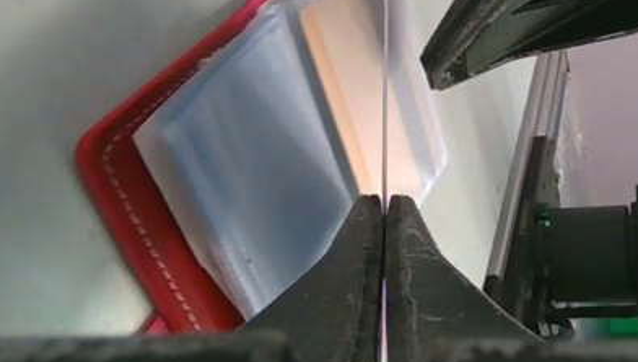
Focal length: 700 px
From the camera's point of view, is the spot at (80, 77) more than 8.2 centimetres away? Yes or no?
Yes
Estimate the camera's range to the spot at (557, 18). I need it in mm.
About 224 millimetres
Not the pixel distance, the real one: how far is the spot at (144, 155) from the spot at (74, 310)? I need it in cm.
About 3.1 centimetres
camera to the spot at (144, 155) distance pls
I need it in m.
About 0.143 metres
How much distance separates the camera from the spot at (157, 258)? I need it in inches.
About 5.8 inches
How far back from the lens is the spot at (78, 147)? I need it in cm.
About 13.7 centimetres
